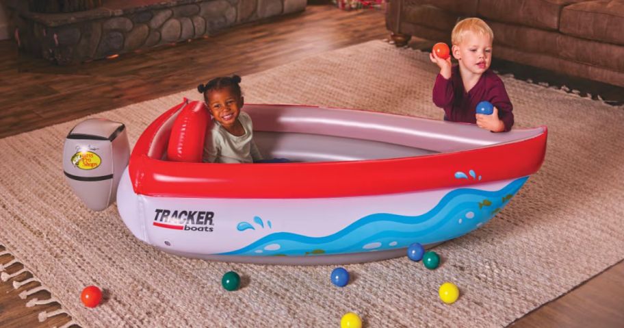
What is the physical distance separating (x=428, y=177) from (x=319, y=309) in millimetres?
462

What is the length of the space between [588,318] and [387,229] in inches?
22.6

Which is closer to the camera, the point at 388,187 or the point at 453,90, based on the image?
the point at 388,187

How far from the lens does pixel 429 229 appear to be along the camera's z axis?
181cm

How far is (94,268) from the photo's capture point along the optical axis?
192 cm

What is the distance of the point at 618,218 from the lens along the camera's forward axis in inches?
84.4

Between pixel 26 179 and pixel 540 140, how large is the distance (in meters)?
1.84

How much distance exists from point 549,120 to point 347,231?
1.56 m

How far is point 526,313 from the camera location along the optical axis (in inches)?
67.1

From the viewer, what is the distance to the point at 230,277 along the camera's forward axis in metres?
1.79

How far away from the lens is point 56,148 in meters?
2.68

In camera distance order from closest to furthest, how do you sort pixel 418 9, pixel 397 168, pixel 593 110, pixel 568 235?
1. pixel 397 168
2. pixel 568 235
3. pixel 593 110
4. pixel 418 9

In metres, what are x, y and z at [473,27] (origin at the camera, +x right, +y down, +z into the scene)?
(0.50, -0.43, 2.02)

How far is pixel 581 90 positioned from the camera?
3299 mm

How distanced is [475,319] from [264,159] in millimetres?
931

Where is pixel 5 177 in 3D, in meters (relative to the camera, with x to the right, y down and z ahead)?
(-1.17, 0.05, 2.45)

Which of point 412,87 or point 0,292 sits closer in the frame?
point 0,292

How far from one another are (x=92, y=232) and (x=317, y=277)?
0.78 metres

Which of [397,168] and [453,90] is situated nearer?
[397,168]

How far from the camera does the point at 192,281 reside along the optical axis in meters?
1.85

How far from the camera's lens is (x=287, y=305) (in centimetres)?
175

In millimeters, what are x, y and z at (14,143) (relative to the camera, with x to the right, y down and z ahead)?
(-1264, -87, 2730)

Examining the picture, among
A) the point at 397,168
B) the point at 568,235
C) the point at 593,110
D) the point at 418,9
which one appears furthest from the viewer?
the point at 418,9
